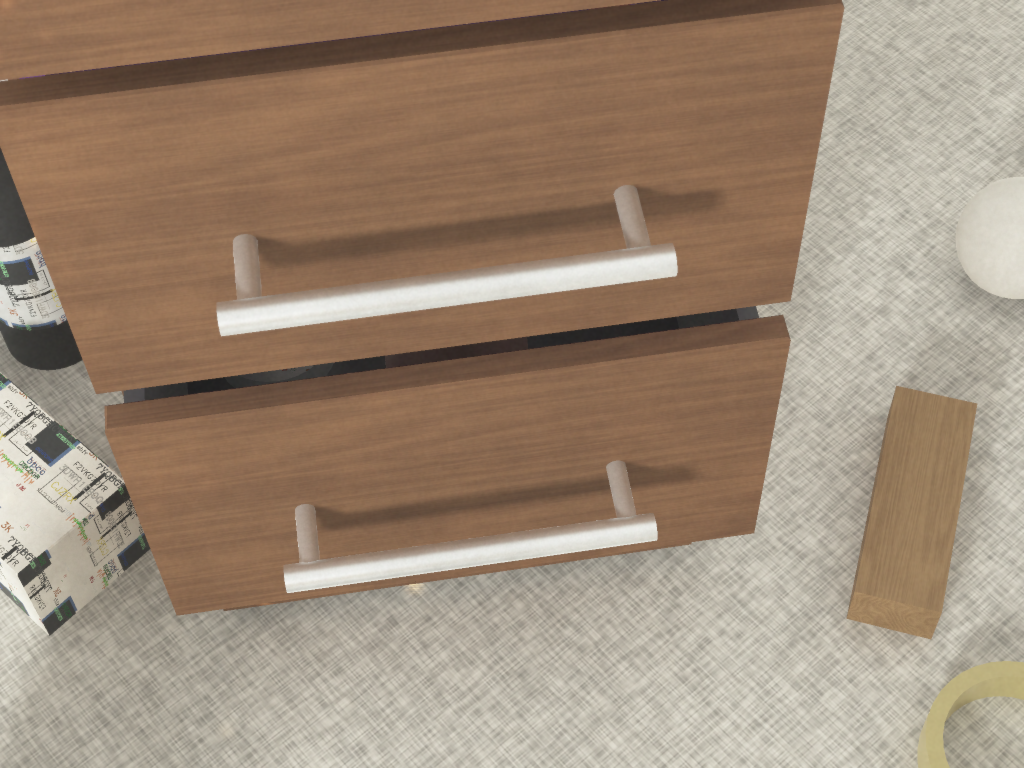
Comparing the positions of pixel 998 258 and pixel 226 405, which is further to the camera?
pixel 998 258

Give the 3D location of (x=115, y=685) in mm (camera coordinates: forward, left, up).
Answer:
(914, 208, -158)

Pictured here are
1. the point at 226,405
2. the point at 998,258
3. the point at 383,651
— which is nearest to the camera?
the point at 226,405

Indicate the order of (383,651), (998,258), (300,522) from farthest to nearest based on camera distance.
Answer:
(998,258) → (383,651) → (300,522)

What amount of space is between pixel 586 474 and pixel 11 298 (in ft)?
1.379

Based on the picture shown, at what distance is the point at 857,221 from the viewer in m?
1.082

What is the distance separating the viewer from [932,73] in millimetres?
1152

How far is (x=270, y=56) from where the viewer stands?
1.673 ft

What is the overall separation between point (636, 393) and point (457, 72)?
18.3 cm

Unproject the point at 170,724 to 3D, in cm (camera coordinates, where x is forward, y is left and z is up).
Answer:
(90.1, 17.7, -17.6)

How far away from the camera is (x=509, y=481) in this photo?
69.7cm

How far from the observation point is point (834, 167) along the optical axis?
110.8cm

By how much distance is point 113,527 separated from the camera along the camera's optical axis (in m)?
0.918

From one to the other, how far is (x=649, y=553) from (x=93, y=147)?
504 mm

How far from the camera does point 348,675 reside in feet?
3.001

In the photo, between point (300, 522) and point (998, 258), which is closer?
point (300, 522)

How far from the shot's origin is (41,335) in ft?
3.288

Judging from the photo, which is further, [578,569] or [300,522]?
[578,569]

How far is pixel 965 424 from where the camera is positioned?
0.959 m

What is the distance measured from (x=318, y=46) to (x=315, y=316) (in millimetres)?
85

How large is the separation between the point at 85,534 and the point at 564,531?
33.0cm

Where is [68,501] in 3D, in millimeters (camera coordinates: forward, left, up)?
(899, 229, -61)

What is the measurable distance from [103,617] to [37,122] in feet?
1.581
